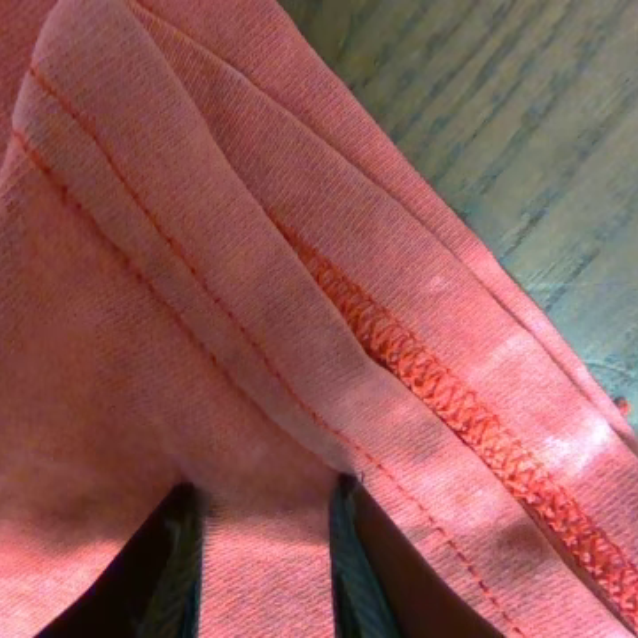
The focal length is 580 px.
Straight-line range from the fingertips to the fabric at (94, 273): 4.9 cm.
